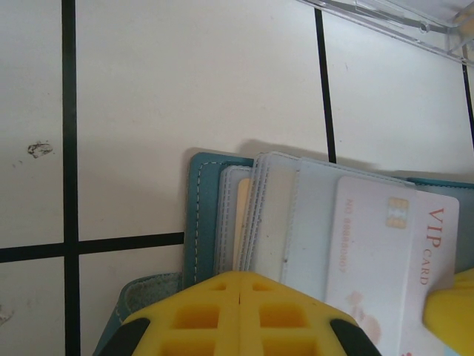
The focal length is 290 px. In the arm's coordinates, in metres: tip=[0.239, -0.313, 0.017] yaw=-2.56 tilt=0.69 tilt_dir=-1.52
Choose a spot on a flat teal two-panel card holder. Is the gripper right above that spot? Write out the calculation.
Flat teal two-panel card holder: pixel (200, 215)
Spot straight below the gripper: (227, 279)
Gap right in the image: about -0.011 m
Gap up in the image: about 0.023 m
Image right, in the arm's axes = (cos(yaw), sin(yaw)) = (cos(-2.56), sin(-2.56)) = (-0.836, -0.549)
Image up, in the arm's axes = (-sin(yaw), cos(yaw)) = (0.549, -0.836)
Move = gap right * image right + gap up * image up = -0.011 * (-0.836, -0.549) + 0.023 * (0.549, -0.836) = (0.022, -0.013) m
Target = tip + move = (0.239, -0.313) + (0.022, -0.013) = (0.261, -0.326) m
Distance to move = sqrt(0.022^2 + (-0.013)^2) = 0.026 m
Lined up (within 0.02 m)? 0.026 >= 0.02, so no
